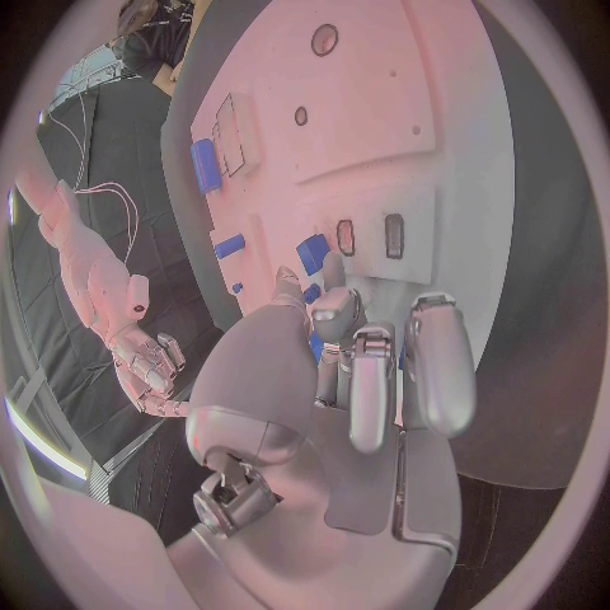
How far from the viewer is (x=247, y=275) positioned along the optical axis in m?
0.250

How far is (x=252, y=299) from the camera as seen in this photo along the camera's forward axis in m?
0.272

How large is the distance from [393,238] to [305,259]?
0.214 feet

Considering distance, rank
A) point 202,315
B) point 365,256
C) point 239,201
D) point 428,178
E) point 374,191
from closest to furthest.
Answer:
point 428,178 < point 374,191 < point 365,256 < point 239,201 < point 202,315

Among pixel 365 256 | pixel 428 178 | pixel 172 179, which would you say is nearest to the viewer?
pixel 428 178

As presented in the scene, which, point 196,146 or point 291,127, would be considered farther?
point 196,146

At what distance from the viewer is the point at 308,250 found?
0.128 metres

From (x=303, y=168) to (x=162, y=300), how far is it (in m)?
1.197

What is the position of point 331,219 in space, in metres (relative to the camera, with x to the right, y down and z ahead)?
(0.018, -0.056, 0.131)

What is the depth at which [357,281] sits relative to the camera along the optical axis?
14.7cm

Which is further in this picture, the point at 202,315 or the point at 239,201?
the point at 202,315

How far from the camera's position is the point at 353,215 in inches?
4.60

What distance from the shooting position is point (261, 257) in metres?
0.212

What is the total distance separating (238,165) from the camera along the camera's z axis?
15.0 centimetres

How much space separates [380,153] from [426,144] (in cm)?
2.8

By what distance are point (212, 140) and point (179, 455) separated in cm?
107.6

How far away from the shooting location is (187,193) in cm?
33.8

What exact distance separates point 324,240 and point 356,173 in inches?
1.99

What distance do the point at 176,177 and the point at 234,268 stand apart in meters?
0.357

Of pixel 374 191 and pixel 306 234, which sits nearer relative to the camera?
pixel 374 191

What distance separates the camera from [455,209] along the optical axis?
0.075m

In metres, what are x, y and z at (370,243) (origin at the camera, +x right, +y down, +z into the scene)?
(0.045, -0.037, 0.118)

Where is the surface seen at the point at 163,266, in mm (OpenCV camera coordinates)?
(-889, -197, 835)
